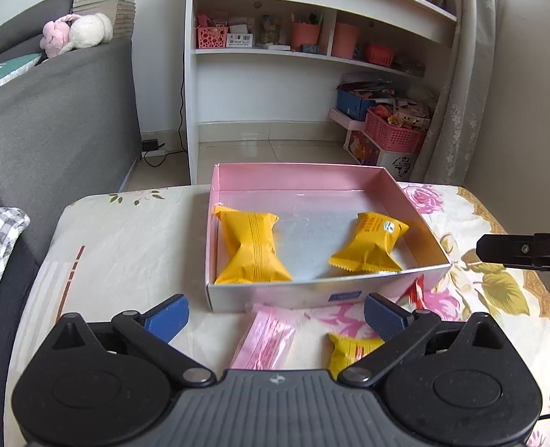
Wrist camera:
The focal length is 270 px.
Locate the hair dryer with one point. not found
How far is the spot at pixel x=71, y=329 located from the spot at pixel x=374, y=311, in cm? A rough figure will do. about 13 cm
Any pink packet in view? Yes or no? yes
